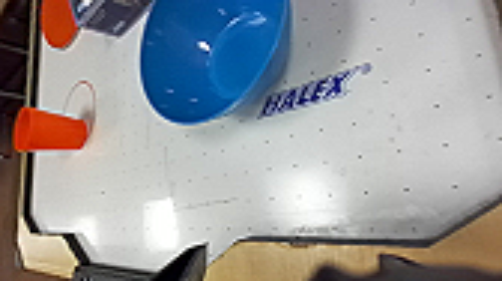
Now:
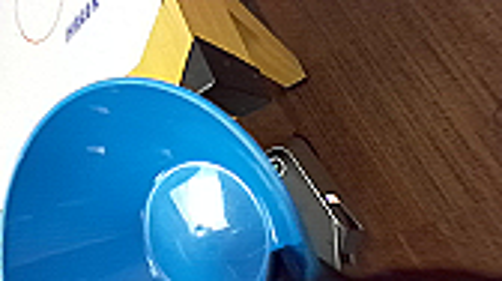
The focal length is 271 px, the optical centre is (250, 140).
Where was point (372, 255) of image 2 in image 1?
out of view
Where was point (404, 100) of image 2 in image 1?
out of view
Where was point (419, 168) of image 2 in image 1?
out of view
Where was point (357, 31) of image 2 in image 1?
out of view
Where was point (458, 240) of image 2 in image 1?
out of view
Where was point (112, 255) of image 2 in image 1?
out of view
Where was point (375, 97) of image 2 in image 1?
out of view
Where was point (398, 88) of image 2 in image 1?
out of view
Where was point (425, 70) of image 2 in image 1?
out of view
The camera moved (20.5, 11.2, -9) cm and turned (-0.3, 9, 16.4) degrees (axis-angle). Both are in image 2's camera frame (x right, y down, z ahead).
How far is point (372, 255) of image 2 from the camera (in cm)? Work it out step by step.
In image 1: out of view, so can't triangulate
Estimated depth ≈ 90.9 cm
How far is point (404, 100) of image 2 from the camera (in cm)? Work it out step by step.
In image 1: out of view, so can't triangulate
Estimated depth ≈ 83.2 cm
